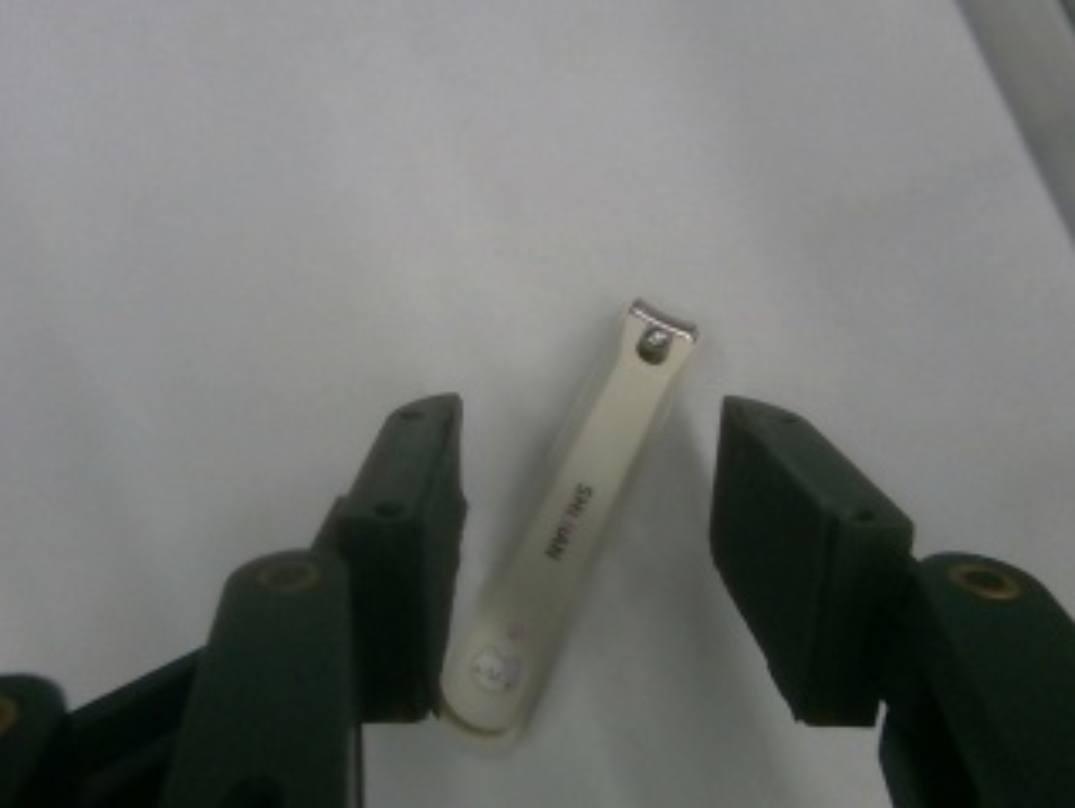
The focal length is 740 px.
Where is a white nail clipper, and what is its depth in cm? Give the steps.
Location: (505, 647)
Edges: (465, 728), (669, 320)
Span in the image = √((669 − 465)² + (728 − 320)²) = 456 px
Real span ≈ 6.8 cm
Depth = focal length × real span ÷ span in the image = 740 × 6.8 ÷ 456 = 11.0 cm
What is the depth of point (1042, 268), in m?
0.12
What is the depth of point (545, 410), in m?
0.12
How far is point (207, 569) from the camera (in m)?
0.12
